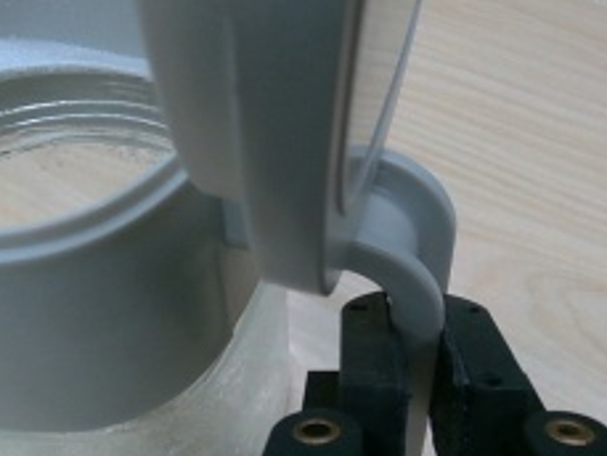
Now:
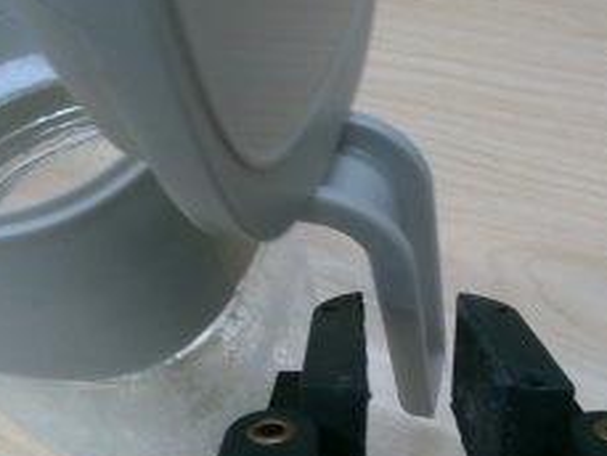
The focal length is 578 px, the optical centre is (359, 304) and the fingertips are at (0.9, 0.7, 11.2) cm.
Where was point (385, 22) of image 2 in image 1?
[422, 27]
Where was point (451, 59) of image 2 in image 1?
[486, 75]
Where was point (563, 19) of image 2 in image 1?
[592, 52]
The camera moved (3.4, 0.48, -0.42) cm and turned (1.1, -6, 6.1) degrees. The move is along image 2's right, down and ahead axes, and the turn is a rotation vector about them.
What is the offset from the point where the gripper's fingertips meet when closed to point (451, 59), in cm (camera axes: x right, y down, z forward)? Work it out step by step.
Same point in image 1: (486, 75)
Lens distortion: small
Corrected for the turn = (486, 75) rotated by (-1.1, 6, -6.1) degrees = (524, 66)
Shift in x = 524 - 451 = 73 px
Pixels from centre = 524 - 359 = 165 px
Depth = (focal length · move right - pixels from centre · move ahead) / shift = (578 · 3.4 - 165 · (-0.42)) / 73 = (1965.2 - (-69.3)) / 73 = 2034.5 / 73 = 27.9 cm
Right of the camera = (x - centre x) · depth / focal length = (451 - 359) · 27.9 / 578 = 4.4 cm
Down from the camera = (y - centre y) · depth / focal length = (59 - 304) · 27.9 / 578 = -11.8 cm
From the fingertips = (right, down, depth) - fingertips = (4.4, -11.8, 27.9) - (0.9, 0.7, 11.2) = (3.5, -12.5, 16.7) cm
Between the fingers? no
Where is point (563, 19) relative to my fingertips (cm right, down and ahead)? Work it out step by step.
Same point in image 1: (592, 52)
Lens distortion: small
Corrected for the turn = (592, 52) rotated by (-1.1, 6, -6.1) degrees = (634, 26)
Shift in x = 634 - 563 = 71 px
Pixels from centre = 634 - 359 = 275 px
Depth = (focal length · move right - pixels from centre · move ahead) / shift = (578 · 3.4 - 275 · (-0.42)) / 71 = (1965.2 - (-115.5)) / 71 = 2080.7 / 71 = 29.3 cm
Right of the camera = (x - centre x) · depth / focal length = (563 - 359) · 29.3 / 578 = 10.3 cm
Down from the camera = (y - centre y) · depth / focal length = (19 - 304) · 29.3 / 578 = -14.4 cm
From the fingertips = (right, down, depth) - fingertips = (10.3, -14.4, 29.3) - (0.9, 0.7, 11.2) = (9.4, -15.1, 18.1) cm
Between the fingers? no
